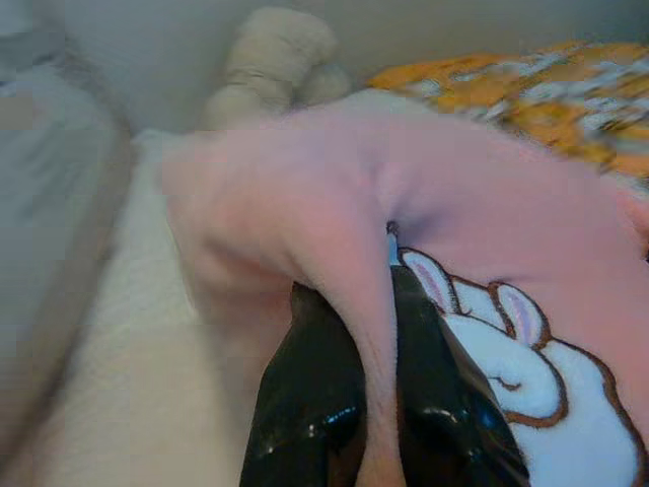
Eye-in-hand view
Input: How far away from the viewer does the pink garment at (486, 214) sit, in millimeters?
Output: 131 millimeters
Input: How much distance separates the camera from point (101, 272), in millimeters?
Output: 587 millimeters
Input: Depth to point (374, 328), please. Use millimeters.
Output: 64 millimeters
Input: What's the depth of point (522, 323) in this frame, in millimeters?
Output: 107 millimeters
